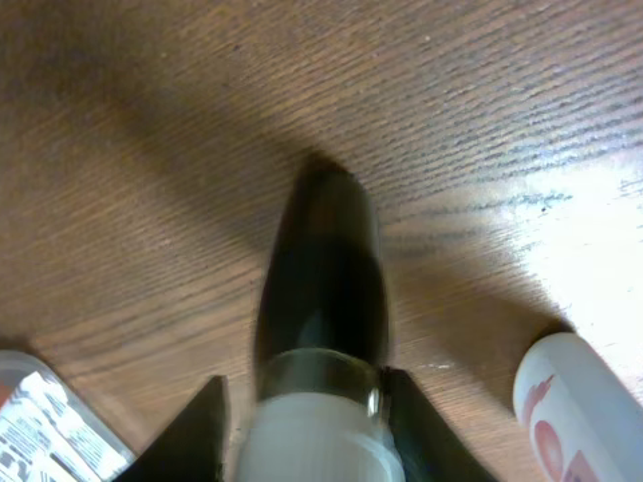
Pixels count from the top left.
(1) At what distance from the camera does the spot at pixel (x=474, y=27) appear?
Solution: 13.3 cm
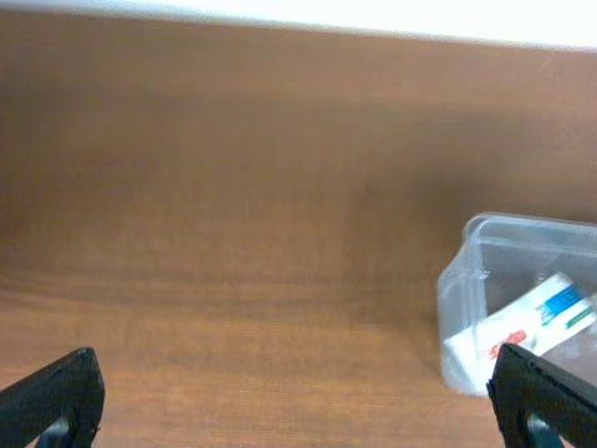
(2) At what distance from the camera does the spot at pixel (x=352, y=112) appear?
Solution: 49.2 cm
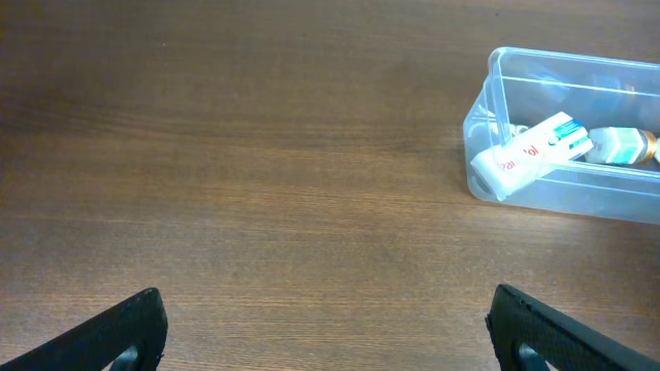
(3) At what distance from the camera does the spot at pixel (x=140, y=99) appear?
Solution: 39.3 cm
